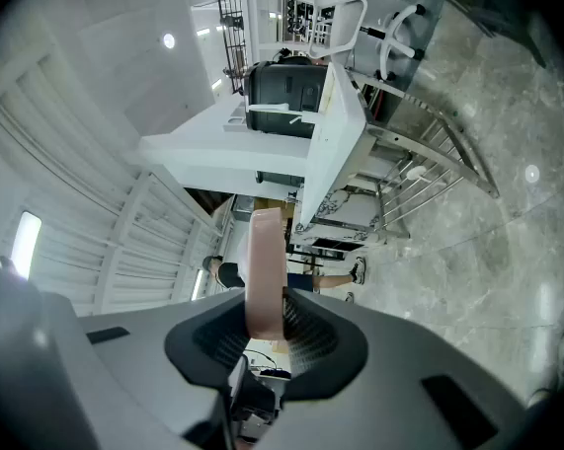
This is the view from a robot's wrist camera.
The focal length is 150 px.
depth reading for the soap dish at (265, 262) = 0.3 ft
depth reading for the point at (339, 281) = 4.6 ft
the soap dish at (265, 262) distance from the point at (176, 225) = 10.6 ft
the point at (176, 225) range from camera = 8.4 ft
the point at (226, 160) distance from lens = 3.8 ft
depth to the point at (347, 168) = 1.5 ft
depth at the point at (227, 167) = 4.0 ft
